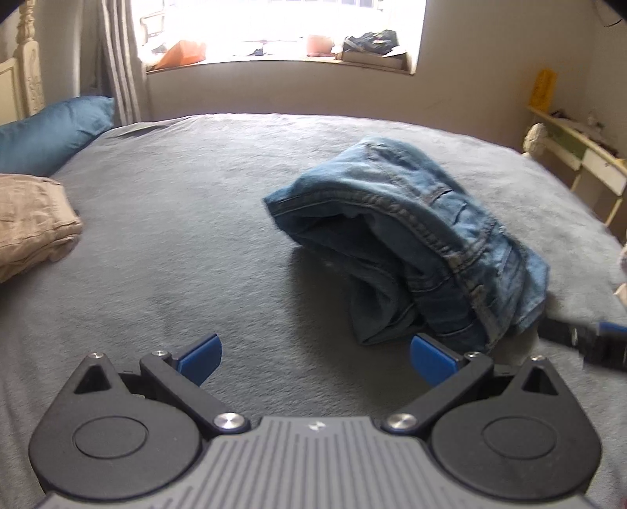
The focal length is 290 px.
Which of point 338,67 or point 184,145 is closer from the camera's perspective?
point 184,145

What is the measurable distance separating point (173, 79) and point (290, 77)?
0.629 metres

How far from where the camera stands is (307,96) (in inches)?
50.62

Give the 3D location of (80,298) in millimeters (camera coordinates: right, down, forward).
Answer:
(-245, 32, 231)

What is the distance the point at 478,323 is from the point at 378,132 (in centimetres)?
57.6

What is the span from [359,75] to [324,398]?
1.472 metres

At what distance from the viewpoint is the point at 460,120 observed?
1.296 m

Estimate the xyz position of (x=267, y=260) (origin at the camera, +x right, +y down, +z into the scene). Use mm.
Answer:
(-50, -7, 299)

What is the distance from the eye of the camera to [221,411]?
0.065 metres

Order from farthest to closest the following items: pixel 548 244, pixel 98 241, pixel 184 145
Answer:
1. pixel 184 145
2. pixel 548 244
3. pixel 98 241

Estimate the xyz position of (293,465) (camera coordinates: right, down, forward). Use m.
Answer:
(-0.004, 0.039, 0.048)

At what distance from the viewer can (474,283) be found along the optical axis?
20.2 centimetres

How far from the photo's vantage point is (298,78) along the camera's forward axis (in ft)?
4.027

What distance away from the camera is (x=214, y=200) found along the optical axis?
370 mm

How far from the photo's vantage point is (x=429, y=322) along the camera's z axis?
221mm

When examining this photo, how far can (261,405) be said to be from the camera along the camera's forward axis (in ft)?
0.630

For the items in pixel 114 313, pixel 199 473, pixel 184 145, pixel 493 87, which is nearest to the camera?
pixel 199 473

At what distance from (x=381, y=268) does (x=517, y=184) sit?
1.734 feet

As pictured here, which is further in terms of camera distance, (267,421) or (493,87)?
(493,87)

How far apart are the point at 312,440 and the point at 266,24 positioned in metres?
2.260

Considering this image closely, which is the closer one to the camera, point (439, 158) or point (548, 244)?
point (548, 244)

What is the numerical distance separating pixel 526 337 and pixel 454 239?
15.6cm

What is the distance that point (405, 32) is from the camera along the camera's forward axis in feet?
4.026
